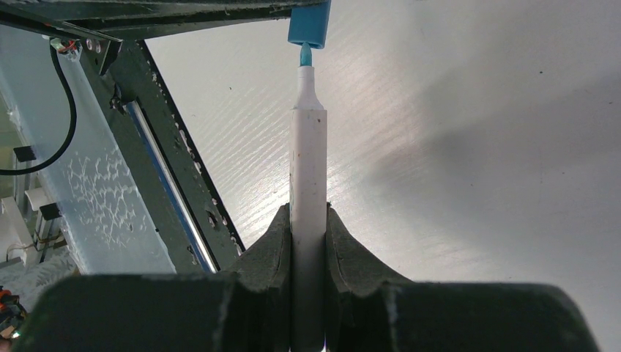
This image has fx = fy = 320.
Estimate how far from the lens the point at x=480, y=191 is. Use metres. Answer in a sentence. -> The z-distance from the camera to the point at x=480, y=191 is 0.125 metres.
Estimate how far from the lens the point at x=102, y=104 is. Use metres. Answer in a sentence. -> The z-distance from the camera to the point at x=102, y=104 is 0.326 metres.
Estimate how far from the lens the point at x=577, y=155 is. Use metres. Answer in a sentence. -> The z-distance from the camera to the point at x=577, y=155 is 0.104 metres.
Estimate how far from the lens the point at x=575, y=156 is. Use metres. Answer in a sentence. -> The z-distance from the camera to the point at x=575, y=156 is 0.104 metres.
